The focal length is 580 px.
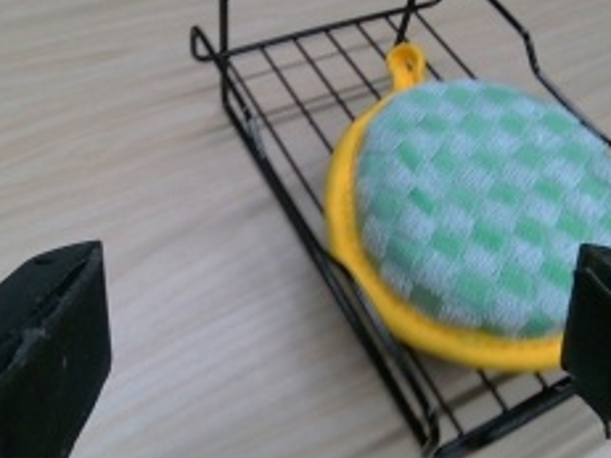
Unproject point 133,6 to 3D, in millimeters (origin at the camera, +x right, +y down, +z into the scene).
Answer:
(-100, -129, 332)

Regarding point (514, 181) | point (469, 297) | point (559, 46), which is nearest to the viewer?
point (469, 297)

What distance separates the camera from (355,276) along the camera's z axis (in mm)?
197

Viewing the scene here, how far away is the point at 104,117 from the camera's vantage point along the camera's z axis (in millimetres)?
283

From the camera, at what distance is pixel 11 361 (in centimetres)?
6.6

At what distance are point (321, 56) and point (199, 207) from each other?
0.123 meters

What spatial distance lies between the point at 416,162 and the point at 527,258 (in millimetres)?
48

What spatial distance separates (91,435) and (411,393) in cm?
11.9

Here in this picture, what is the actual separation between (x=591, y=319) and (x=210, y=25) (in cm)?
28.9

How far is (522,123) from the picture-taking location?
0.214 meters

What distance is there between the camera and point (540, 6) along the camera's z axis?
0.375 metres

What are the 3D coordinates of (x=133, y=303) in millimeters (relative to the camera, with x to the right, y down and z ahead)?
(-70, 30, 230)

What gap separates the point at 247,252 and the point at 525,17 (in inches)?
9.71

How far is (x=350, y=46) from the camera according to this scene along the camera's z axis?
0.333 metres

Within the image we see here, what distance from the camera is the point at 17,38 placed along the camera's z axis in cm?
30.7

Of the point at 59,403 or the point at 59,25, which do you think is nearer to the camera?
the point at 59,403

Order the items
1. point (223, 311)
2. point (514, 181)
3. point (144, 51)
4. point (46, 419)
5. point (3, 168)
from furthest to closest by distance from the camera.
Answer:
point (144, 51), point (3, 168), point (223, 311), point (514, 181), point (46, 419)

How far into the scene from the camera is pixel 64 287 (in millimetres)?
82

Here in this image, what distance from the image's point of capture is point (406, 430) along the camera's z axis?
0.706 ft

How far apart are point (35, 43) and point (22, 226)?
0.391 feet

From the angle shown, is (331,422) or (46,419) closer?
(46,419)

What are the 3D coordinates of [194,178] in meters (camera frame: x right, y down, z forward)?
(-0.052, -0.023, 0.268)

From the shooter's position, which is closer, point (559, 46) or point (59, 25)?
point (59, 25)
